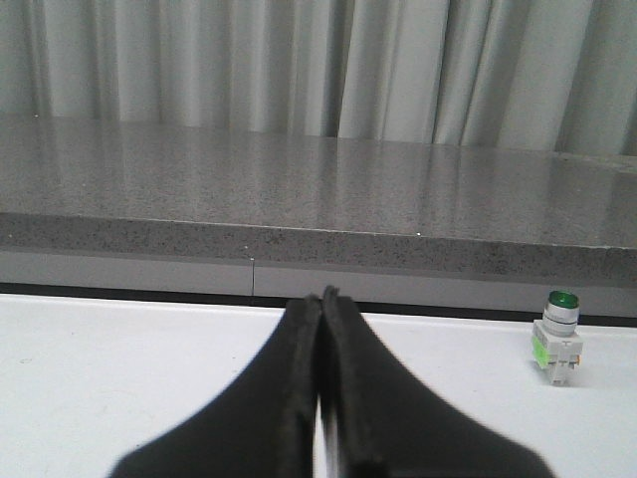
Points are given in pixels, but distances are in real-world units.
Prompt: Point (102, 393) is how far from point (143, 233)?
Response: approx 17.2 cm

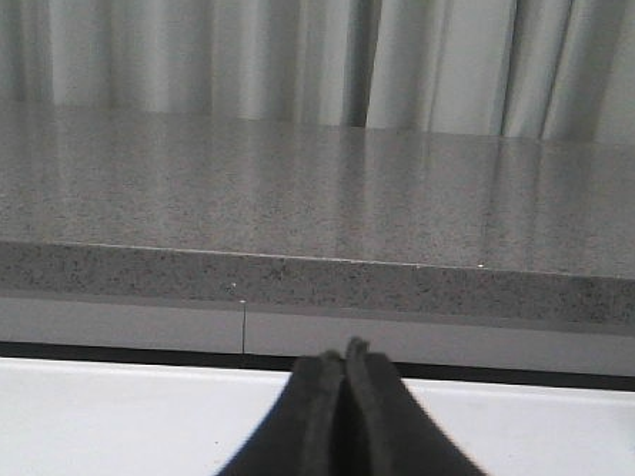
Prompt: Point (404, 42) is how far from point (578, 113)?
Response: approx 31.2 cm

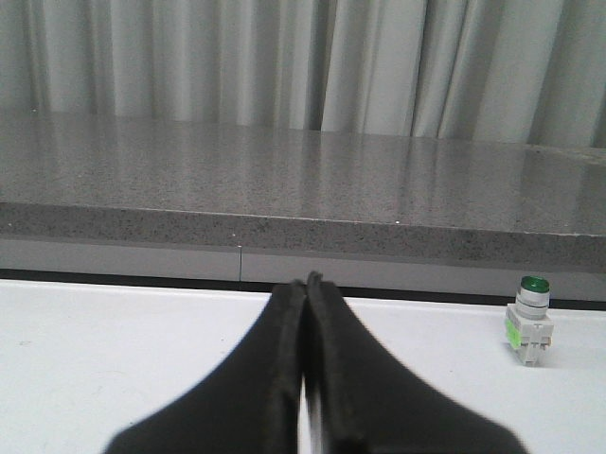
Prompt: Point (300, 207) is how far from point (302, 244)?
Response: approx 5.0 cm

